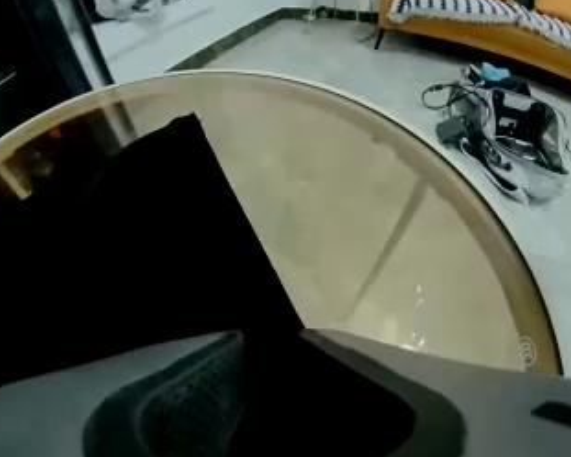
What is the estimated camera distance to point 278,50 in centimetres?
146.1

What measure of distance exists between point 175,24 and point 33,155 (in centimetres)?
116.8

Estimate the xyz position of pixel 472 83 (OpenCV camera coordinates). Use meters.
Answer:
(0.781, -0.572, 0.932)

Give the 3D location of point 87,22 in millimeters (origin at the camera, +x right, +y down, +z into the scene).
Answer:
(-597, -607, 582)

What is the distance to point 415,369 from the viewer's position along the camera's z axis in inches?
2.84

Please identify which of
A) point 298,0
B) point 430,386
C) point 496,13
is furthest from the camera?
point 298,0

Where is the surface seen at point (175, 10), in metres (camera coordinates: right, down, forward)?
(-0.509, -1.011, 1.000)

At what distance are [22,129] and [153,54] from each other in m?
1.028

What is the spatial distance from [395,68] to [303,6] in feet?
3.692

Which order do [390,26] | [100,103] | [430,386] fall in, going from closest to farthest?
[430,386] < [100,103] < [390,26]

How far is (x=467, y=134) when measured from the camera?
845mm

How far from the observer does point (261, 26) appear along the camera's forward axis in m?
1.676

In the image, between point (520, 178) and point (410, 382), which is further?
point (520, 178)

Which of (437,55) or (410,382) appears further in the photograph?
(437,55)

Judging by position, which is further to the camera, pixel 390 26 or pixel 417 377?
pixel 390 26

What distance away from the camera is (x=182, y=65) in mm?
1208

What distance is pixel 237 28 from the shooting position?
57.59 inches

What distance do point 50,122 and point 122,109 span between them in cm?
10.4

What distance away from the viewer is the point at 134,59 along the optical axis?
95.0 centimetres

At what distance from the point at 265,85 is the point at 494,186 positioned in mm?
853

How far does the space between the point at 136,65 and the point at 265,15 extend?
1207mm

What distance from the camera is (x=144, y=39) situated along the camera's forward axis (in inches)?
36.97

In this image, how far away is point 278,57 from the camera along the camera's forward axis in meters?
1.391
